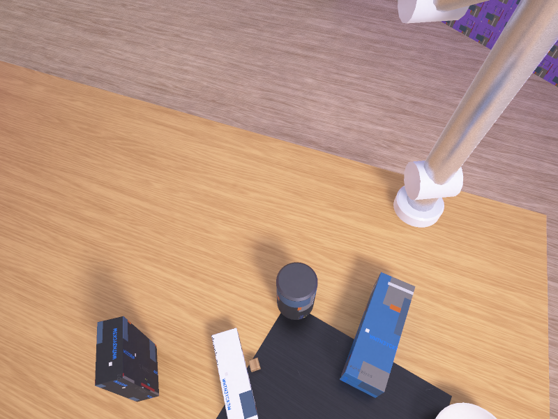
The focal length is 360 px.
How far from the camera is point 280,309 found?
0.695 metres

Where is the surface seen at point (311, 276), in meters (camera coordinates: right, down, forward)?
(0.058, 0.119, 0.642)

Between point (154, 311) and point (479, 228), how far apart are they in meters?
0.732

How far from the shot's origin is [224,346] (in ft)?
2.116

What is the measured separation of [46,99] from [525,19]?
1205mm

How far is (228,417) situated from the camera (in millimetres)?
582

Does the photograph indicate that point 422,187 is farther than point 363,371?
Yes

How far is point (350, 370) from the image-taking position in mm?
591

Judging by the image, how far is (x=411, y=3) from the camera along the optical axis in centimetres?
57.4

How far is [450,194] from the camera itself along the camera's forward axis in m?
0.748

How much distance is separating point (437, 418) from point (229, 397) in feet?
1.106

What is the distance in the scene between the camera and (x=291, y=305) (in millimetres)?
641

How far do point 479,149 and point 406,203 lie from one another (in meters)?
1.658

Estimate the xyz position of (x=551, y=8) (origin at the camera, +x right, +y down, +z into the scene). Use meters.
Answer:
(0.309, -0.229, 0.410)

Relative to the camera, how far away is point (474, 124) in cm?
57.6

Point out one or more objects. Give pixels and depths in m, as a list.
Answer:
- box [378, 336]: 0.622 m
- cube [254, 364]: 0.646 m
- can [296, 290]: 0.627 m

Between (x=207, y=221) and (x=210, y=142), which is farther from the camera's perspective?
(x=210, y=142)

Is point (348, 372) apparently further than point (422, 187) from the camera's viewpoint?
No
